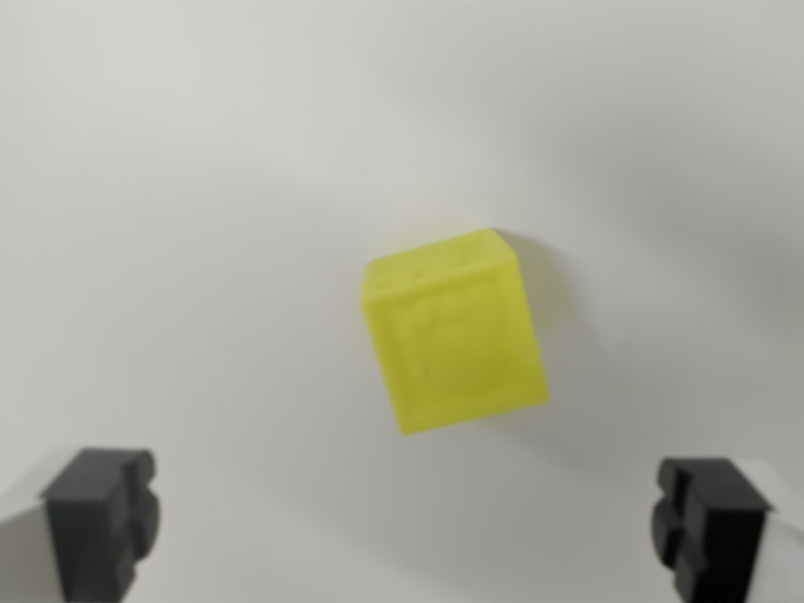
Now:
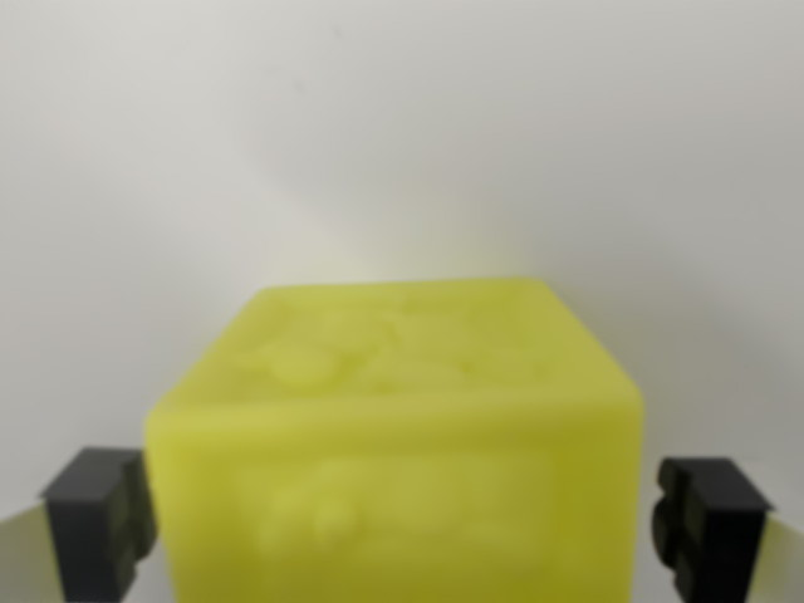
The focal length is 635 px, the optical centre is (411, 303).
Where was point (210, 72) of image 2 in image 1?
[334, 171]
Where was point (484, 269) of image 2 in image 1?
[471, 228]
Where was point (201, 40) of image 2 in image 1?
[328, 159]
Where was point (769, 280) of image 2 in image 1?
[600, 202]
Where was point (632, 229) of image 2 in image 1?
[532, 194]
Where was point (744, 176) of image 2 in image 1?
[575, 160]
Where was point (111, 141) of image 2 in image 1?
[297, 210]
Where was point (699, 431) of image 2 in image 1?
[588, 280]
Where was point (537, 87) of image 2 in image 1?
[474, 143]
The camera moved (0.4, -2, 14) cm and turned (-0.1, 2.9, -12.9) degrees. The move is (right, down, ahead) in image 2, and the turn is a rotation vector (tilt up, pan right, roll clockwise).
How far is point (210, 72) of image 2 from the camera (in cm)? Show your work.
Match in image 1: (334, 171)
Lens distortion: small
Corrected for the turn = (334, 171) rotated by (0.1, -2.9, 12.9) degrees = (333, 151)
Parallax in x = 333 − 210 = 123 px
Pixels from centre = 333 − 411 = -78 px
Depth = (focal length × move right − pixels from centre × move ahead) ÷ parallax = (635 × 0.4 − (-78) × 14) ÷ 123 = (254 − (-1092)) ÷ 123 = 1346 ÷ 123 = 10.9 cm
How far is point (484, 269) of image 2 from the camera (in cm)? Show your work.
Match in image 1: (471, 228)
Lens distortion: small
Corrected for the turn = (471, 228) rotated by (0.1, -2.9, 12.9) degrees = (454, 239)
Parallax in x = 454 − 484 = -30 px
Pixels from centre = 454 − 411 = 43 px
Depth = (focal length × move right − pixels from centre × move ahead) ÷ parallax = (635 × 0.4 − 43 × 14) ÷ (-30) = (254 − 602) ÷ (-30) = -348 ÷ (-30) = 11.6 cm
